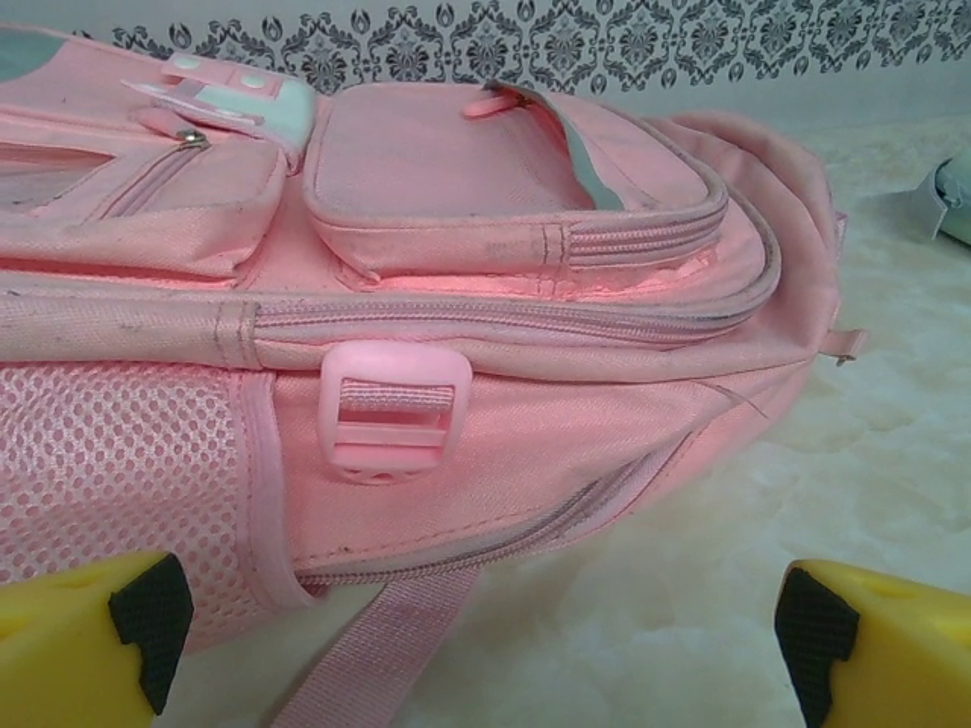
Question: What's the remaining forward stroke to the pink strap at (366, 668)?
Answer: Approximately 0.040m

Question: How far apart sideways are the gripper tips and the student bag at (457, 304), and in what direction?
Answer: Left 0.006m

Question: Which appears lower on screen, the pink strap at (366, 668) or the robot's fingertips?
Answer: The pink strap at (366, 668)

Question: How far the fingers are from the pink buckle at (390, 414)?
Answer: Approximately 0.057m

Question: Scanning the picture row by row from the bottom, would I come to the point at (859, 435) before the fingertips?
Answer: No

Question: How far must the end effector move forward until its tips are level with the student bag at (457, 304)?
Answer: Approximately 0.077m

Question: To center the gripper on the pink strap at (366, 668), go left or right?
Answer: Left

